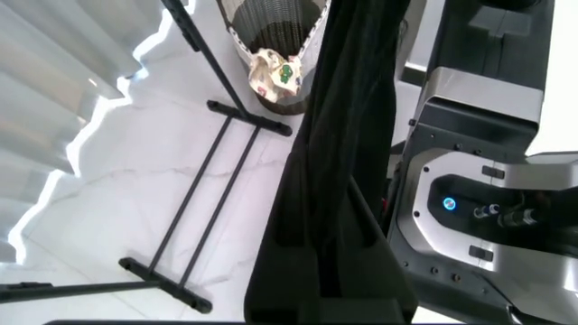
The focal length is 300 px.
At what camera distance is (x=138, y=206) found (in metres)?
1.19

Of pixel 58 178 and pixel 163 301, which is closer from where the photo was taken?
pixel 163 301

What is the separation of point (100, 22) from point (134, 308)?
1.15m

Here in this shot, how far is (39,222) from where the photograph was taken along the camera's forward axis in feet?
4.01

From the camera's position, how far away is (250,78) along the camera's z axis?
2.552 feet

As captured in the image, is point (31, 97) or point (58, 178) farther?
point (58, 178)

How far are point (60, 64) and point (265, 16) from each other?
0.83 m

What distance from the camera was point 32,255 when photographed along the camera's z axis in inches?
46.29

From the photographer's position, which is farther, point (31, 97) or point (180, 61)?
point (180, 61)

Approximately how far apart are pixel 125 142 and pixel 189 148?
317 mm

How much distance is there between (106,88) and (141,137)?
0.921 ft

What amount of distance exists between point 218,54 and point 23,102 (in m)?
0.79

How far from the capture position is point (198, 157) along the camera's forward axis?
4.046ft

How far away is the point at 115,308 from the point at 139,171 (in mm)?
533

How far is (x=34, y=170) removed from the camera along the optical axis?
118.9 cm

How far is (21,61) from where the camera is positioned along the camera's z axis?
1.03m

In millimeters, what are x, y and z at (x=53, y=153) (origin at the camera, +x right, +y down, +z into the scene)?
(-988, -43, 1225)

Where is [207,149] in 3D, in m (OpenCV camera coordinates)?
(-0.337, -0.061, 1.238)

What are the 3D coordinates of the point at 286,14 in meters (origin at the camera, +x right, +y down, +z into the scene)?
(-0.002, -0.604, 1.179)

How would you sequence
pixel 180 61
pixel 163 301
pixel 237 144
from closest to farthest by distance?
pixel 163 301, pixel 237 144, pixel 180 61

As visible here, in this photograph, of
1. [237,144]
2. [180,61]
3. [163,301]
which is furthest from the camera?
[180,61]

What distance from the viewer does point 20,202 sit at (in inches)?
46.52

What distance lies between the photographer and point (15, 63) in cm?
102.0
